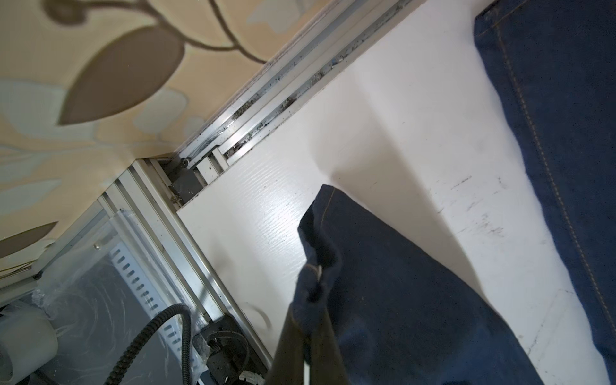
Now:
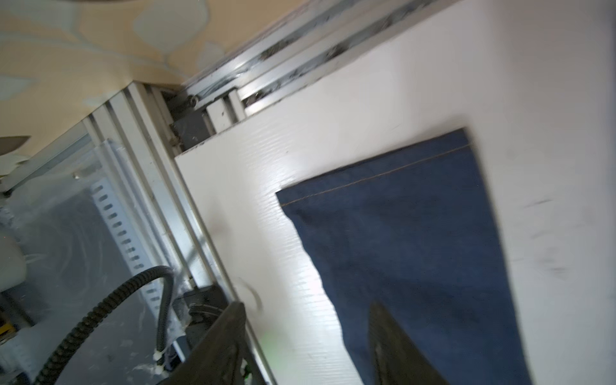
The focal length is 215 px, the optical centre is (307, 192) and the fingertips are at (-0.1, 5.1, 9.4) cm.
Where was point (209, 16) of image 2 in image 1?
[187, 100]
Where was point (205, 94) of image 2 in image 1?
[194, 154]
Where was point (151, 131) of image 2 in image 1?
[154, 194]
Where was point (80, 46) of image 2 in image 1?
[96, 146]
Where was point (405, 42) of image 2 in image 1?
[336, 86]
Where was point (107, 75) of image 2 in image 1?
[115, 160]
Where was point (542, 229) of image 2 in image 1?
[472, 201]
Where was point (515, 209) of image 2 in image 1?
[447, 191]
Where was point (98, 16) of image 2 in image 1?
[109, 124]
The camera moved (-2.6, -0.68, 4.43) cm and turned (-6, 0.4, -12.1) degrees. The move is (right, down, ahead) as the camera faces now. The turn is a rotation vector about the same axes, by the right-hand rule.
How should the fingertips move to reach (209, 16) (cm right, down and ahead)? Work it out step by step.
Match in image 1: (187, 100)
Lens distortion: small, but non-square pixels can throw off triangulation
Depth by eye ~ 17.8 cm
Right of the camera ~ -8.2 cm
Down from the camera ~ -13.6 cm
Offset = (right, down, depth) - fingertips = (-8.2, -13.6, 17.8) - (-0.1, 5.1, 9.4) = (-8.1, -18.7, 8.4) cm
Between the fingers? no
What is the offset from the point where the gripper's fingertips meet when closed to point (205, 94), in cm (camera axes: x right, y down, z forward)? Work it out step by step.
Match in image 1: (194, 154)
Lens distortion: small, but non-square pixels can throw off triangulation
Depth by eye ~ 25.3 cm
Right of the camera ~ -12.0 cm
Down from the camera ~ -10.8 cm
Offset = (right, down, depth) - fingertips = (-12.0, -10.8, 25.3) - (-0.1, 5.1, 9.4) = (-11.9, -15.9, 15.9) cm
Between the fingers? no
